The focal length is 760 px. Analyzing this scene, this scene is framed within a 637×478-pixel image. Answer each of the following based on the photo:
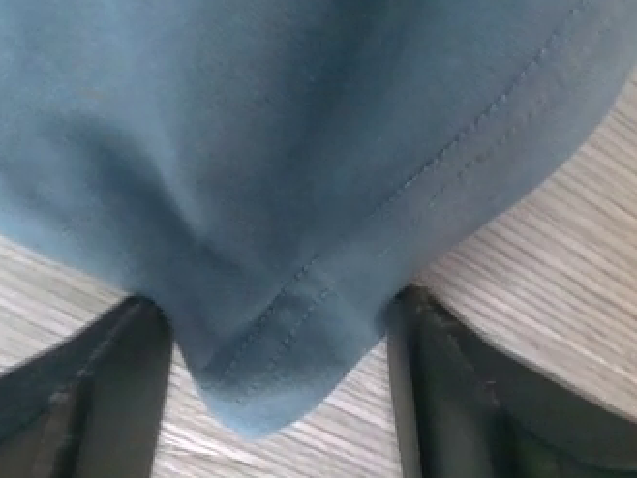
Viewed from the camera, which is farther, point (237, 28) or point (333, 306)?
point (333, 306)

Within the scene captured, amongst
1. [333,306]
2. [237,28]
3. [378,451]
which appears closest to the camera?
[237,28]

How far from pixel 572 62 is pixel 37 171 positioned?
0.092 m

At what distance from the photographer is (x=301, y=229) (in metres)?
0.139

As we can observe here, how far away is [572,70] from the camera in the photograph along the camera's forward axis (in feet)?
0.407

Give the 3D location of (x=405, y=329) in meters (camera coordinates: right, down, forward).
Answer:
(0.014, 0.015, 0.126)

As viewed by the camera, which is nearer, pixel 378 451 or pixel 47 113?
pixel 47 113

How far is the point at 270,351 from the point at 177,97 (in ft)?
0.174

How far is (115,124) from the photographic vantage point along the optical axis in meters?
0.127

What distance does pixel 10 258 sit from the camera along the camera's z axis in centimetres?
14.3

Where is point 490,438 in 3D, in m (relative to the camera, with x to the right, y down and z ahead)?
(0.017, 0.020, 0.077)

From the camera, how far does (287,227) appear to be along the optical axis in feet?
0.456

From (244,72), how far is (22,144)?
0.134 ft

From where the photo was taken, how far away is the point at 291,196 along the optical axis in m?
0.136

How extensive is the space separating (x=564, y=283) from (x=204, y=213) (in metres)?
0.073

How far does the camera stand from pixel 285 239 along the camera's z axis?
14.0cm

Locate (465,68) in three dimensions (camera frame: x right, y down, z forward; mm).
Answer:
(24, -27, 122)

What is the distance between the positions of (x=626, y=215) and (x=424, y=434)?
6.6 cm

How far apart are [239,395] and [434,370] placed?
6.1 cm

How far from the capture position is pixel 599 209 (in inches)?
5.69

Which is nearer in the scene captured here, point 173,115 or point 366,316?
point 173,115

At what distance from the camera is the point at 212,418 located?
16.8 cm

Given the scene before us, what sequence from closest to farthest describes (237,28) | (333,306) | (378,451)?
1. (237,28)
2. (333,306)
3. (378,451)
